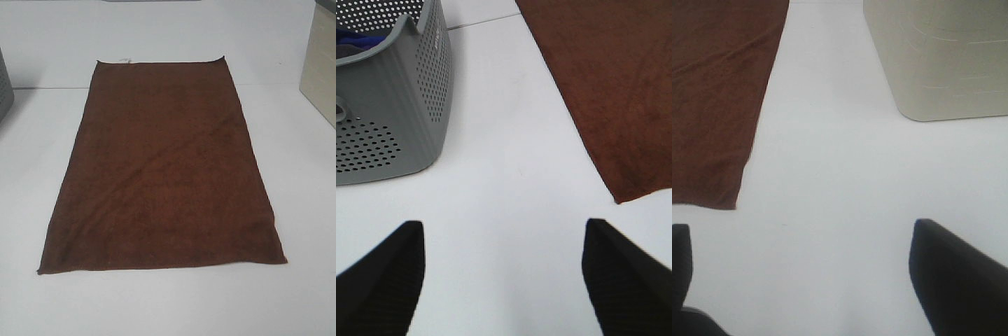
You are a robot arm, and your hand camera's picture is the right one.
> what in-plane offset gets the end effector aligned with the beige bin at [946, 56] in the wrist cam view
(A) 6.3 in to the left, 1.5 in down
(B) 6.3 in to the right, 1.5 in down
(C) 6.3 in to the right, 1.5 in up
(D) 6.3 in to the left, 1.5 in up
(C) 6.3 in to the right, 1.5 in up
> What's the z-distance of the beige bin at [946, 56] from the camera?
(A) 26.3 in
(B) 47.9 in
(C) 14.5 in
(C) 14.5 in
